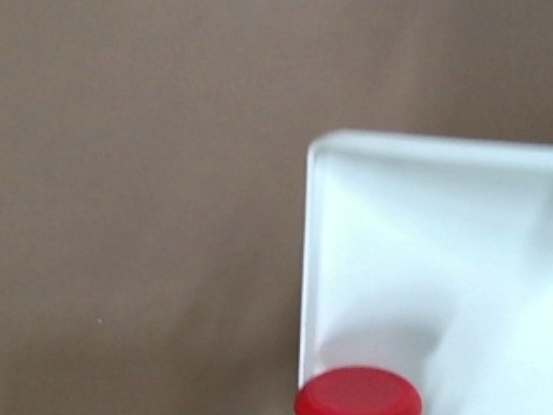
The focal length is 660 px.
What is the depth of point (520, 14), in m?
0.334
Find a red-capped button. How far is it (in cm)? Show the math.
Pixel: (358, 409)
Edge pixels: (294, 407), (420, 407)
Apparent size = 420 - 294 = 126 px
Actual size ≈ 3.9 cm
Depth = focal length * actual size / apparent size = 660 * 3.9 / 126 = 20.4 cm
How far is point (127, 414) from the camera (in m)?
0.386
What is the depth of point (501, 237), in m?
0.207
